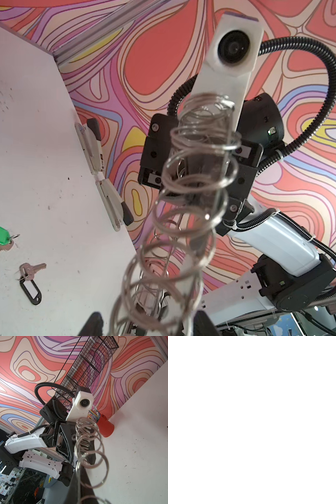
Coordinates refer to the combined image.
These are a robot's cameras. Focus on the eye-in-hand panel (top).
range to the black tag at column 31, row 288 from gripper tips (centimetres): 33.2
